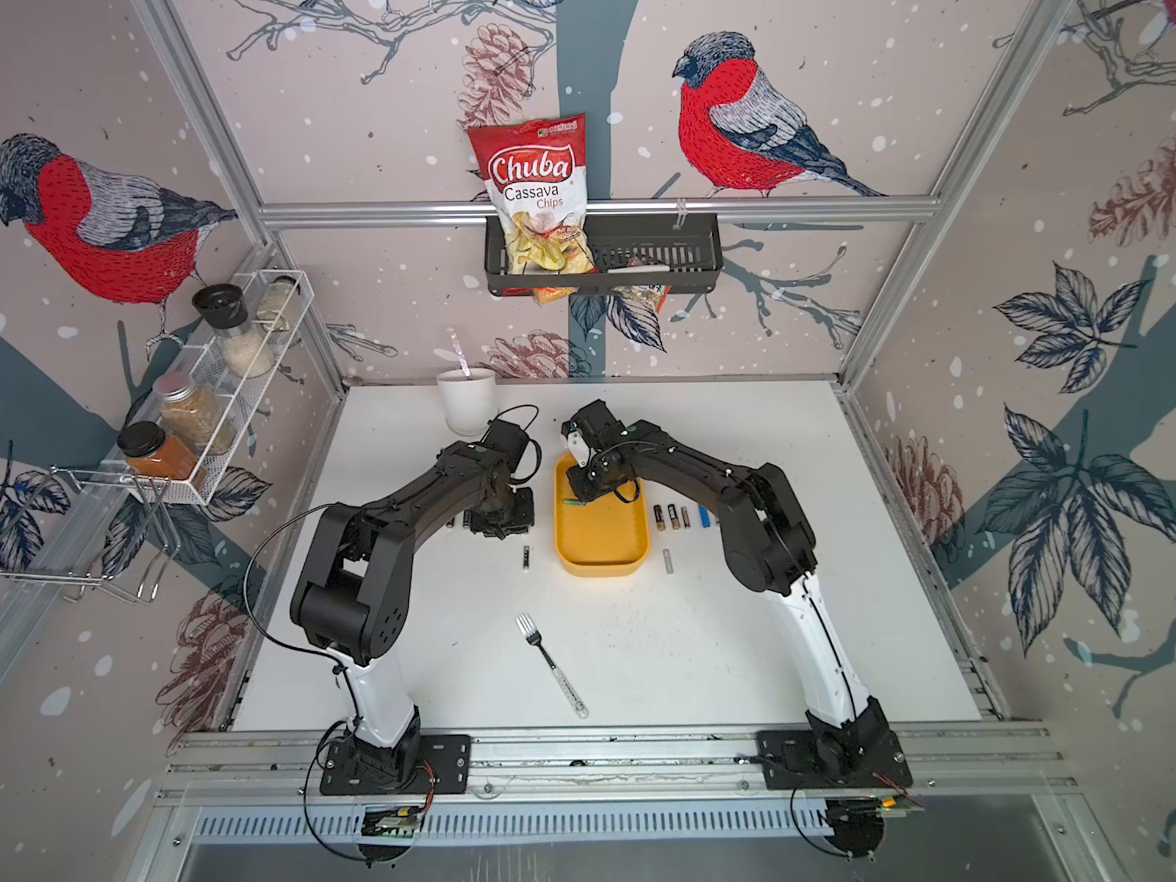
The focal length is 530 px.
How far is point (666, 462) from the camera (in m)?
0.728
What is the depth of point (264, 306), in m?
0.863
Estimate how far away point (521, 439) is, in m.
0.810
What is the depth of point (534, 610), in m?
0.893
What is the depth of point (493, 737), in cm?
77.8
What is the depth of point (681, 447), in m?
0.729
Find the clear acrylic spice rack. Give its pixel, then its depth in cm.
(242, 333), 77.1 cm
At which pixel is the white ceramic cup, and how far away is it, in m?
(468, 402), 1.082 m
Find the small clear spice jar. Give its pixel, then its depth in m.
(280, 295), 0.884 m
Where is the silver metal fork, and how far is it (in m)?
(529, 631), 0.869 m
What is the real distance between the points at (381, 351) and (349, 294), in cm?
15.9
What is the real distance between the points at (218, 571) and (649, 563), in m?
0.720
